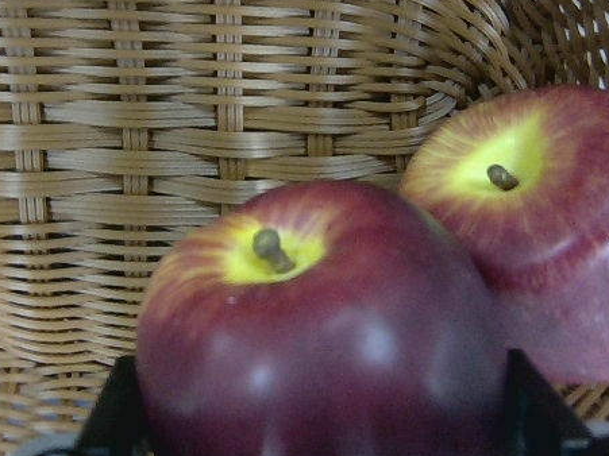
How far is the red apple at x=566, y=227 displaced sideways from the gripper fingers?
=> Roughly 6.1 centimeters to the right for the red apple at x=566, y=227.
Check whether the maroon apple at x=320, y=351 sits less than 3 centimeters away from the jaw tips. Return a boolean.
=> false
